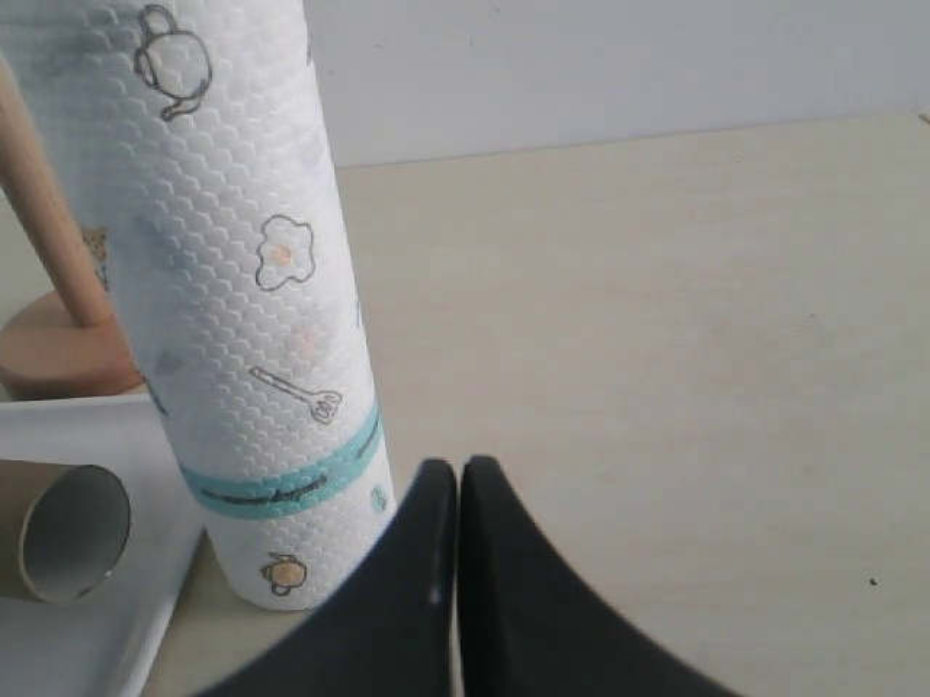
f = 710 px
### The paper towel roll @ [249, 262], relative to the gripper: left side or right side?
Left for the paper towel roll @ [249, 262].

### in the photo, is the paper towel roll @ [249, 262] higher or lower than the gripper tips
In the photo, the paper towel roll @ [249, 262] appears higher than the gripper tips.

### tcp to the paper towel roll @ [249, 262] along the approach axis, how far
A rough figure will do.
Roughly 10 centimetres ahead of the tips.

